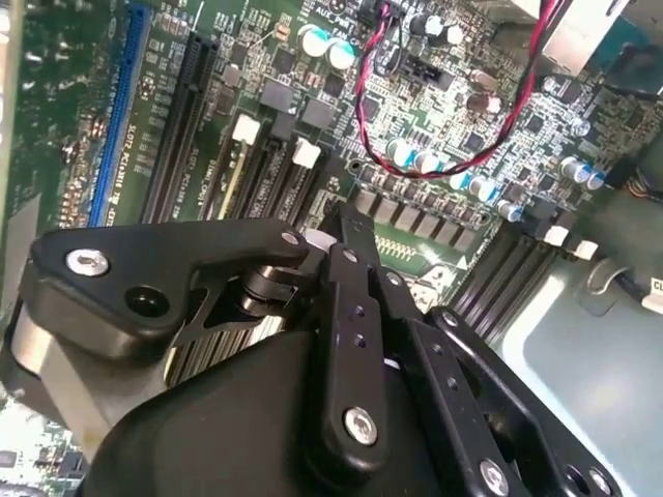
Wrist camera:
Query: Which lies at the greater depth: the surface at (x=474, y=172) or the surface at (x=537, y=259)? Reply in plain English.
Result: The farther one is the surface at (x=537, y=259).
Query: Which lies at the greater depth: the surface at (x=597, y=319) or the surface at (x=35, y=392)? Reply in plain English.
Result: The farther one is the surface at (x=597, y=319).
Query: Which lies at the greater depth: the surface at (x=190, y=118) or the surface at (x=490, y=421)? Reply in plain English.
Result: The farther one is the surface at (x=190, y=118).
